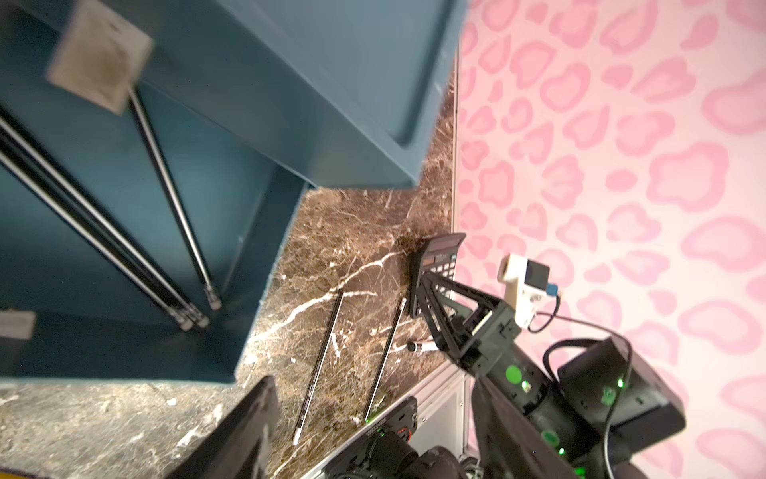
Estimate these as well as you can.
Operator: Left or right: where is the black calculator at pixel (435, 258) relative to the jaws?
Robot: From what I can see, right.
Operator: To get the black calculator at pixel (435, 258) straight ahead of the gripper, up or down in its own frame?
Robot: The gripper should go down.
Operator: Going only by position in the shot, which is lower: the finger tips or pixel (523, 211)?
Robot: The finger tips are lower in the shot.
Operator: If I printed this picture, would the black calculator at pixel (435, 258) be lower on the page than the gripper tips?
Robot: No.
